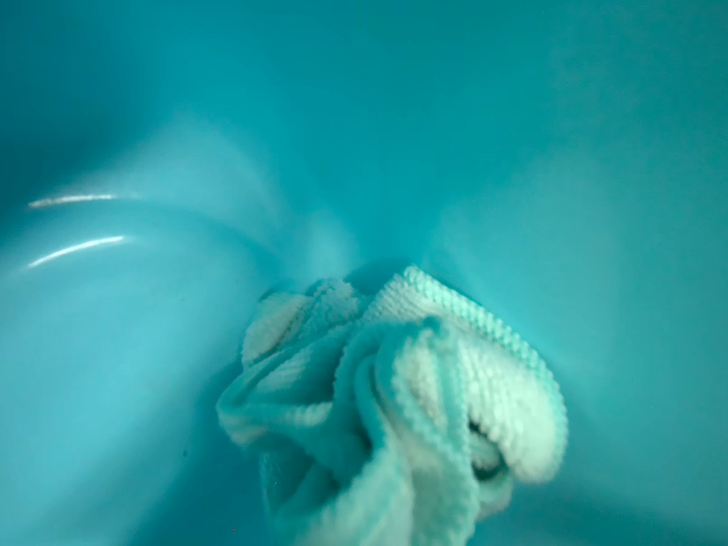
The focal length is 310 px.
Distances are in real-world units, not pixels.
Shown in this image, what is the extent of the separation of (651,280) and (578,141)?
2.5 centimetres

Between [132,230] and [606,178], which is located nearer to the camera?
[606,178]

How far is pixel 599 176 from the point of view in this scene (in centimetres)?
5.2

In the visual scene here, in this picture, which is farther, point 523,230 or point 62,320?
point 62,320

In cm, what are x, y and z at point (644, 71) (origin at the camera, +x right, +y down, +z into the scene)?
(4.2, -2.8, 4.5)

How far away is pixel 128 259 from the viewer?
0.098 metres

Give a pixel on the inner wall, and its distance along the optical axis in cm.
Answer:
(116, 354), 9.8 cm

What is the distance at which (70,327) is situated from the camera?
0.309 feet

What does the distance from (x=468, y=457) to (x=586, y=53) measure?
6.9 cm

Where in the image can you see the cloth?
[399,378]

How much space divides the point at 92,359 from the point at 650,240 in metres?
0.143

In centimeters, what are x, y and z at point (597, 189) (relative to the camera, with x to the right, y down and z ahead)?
(4.0, -1.4, 5.3)

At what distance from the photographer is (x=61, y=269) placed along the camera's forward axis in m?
0.092

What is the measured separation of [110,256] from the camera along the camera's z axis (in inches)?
3.81

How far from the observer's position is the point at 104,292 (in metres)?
0.097

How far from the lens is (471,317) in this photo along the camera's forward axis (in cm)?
7.2

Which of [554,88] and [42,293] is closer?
[554,88]

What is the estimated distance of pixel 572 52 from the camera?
47 millimetres
